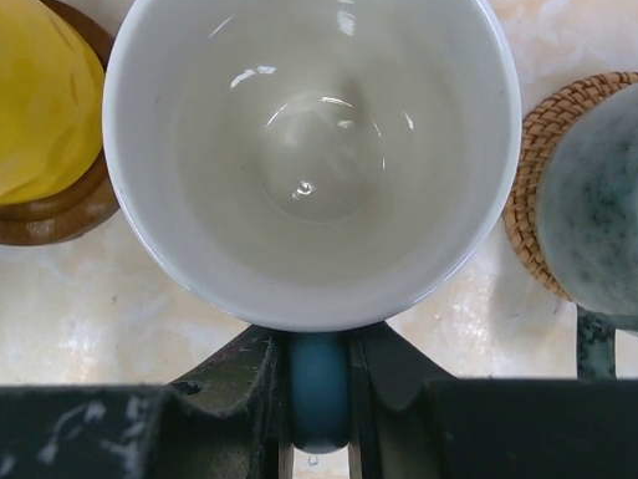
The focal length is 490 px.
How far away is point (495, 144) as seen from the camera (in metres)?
0.10

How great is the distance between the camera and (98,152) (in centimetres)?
20.9

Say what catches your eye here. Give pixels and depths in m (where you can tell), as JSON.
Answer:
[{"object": "yellow cup", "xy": [8, 98], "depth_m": 0.140}, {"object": "grey-green cup", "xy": [629, 217], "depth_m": 0.135}, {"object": "cream cup", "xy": [312, 123]}]

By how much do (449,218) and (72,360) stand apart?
0.658ft

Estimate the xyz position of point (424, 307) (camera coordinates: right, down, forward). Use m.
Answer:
(0.049, 0.032, 0.225)

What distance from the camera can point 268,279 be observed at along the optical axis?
112 mm

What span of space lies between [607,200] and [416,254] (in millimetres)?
76

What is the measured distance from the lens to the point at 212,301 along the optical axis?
0.10 meters

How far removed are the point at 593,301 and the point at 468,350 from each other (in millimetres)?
73

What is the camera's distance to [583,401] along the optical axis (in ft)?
0.11

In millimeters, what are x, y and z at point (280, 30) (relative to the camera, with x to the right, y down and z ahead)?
(-10, -52, 119)

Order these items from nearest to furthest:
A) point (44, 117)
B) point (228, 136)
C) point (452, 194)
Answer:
point (452, 194)
point (228, 136)
point (44, 117)

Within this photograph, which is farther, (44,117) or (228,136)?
(44,117)

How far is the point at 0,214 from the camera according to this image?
8.56 inches

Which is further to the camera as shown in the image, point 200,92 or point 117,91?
point 200,92

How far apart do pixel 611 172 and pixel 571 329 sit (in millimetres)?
107

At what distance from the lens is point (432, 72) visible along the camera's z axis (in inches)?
4.50

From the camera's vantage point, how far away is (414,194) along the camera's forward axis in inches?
4.92
